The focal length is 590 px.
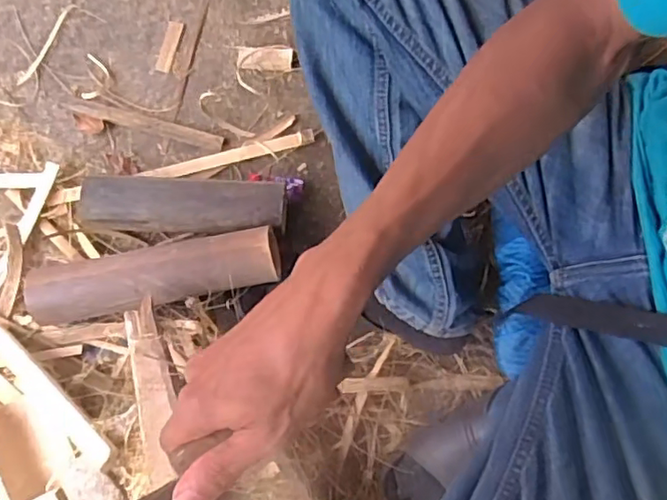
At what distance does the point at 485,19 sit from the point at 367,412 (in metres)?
0.432

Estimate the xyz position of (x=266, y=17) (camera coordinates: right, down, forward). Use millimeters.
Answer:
(-92, -320, 803)

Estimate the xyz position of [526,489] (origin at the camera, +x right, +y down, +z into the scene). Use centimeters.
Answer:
(12.7, 15.8, 39.6)

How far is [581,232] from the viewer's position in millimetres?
474

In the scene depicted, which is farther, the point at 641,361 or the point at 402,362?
the point at 402,362

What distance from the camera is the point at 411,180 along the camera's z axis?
327 millimetres

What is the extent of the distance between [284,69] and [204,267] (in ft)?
0.988

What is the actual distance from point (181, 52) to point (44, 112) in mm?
199

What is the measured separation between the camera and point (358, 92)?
52.3 centimetres

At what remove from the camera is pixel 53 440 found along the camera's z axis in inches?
24.44

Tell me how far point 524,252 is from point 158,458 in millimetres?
412

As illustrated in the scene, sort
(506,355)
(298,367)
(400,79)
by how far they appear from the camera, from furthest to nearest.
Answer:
(506,355) → (400,79) → (298,367)

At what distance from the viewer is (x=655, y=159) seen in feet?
1.445

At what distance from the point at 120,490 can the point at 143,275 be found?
22.1 centimetres

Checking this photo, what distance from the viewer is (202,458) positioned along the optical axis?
314 millimetres

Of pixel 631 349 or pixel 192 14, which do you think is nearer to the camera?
pixel 631 349

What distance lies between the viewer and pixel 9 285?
702 millimetres

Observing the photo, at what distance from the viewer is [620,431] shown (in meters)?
0.418

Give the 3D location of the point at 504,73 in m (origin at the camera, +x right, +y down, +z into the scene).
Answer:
(0.096, -0.099, 0.331)

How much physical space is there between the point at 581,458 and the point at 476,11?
338mm

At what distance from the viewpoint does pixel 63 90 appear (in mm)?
783

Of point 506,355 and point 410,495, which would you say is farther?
point 410,495

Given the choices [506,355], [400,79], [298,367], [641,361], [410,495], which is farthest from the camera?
[410,495]
